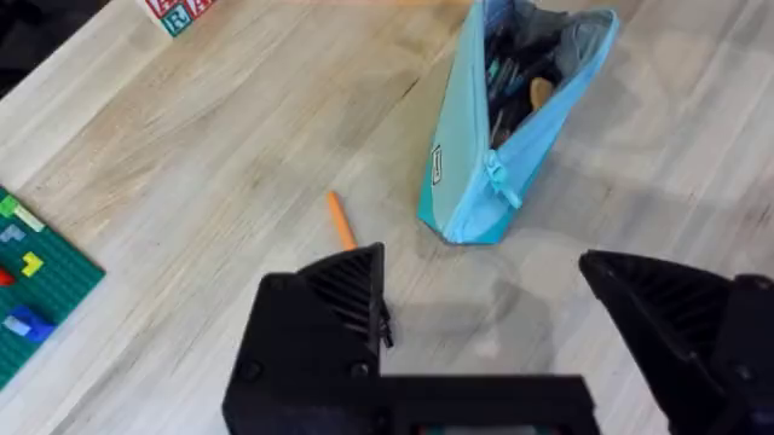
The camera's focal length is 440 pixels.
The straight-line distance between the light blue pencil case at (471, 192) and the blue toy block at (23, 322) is 373 mm.
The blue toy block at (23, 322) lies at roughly 358 mm from the camera.
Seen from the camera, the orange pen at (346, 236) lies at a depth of 391 mm.
